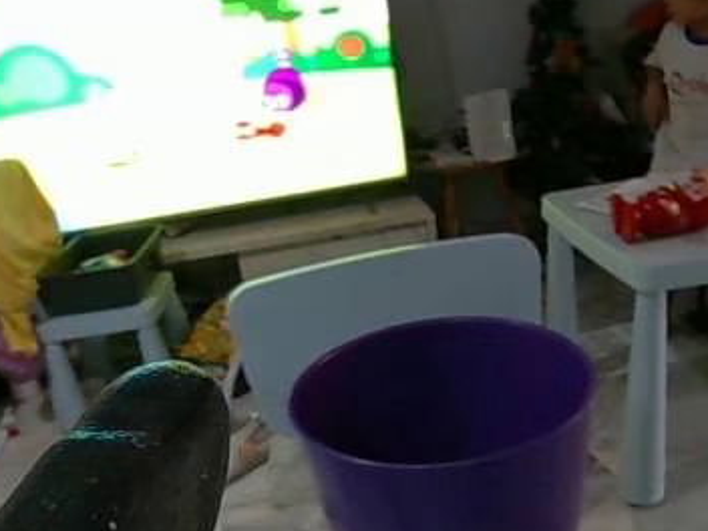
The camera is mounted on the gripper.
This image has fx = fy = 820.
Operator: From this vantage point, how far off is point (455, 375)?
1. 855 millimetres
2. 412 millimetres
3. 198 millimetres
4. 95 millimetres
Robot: 1
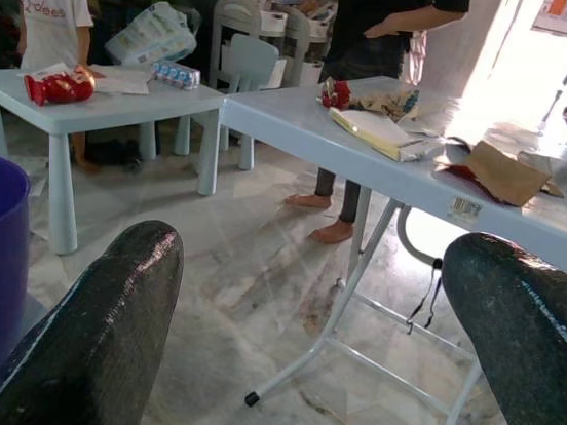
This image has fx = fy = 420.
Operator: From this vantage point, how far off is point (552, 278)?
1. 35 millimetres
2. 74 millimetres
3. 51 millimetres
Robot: 2
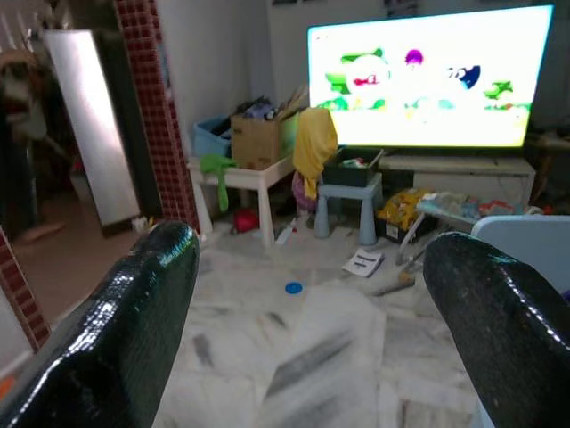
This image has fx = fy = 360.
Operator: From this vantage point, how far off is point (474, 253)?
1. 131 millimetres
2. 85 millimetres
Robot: 2
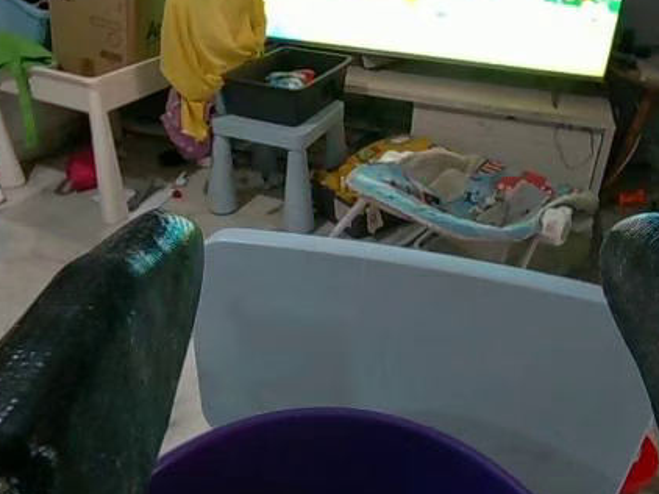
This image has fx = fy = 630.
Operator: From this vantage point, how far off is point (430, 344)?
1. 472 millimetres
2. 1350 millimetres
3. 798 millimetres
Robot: 1
